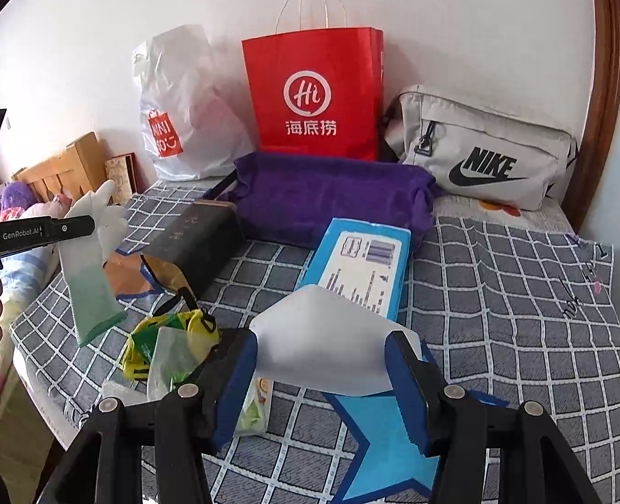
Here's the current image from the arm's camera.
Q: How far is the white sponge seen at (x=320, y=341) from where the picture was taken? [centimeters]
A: 11.1
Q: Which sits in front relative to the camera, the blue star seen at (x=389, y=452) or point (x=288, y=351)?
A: point (x=288, y=351)
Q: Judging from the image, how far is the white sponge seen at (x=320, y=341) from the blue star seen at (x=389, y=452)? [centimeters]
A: 15.0
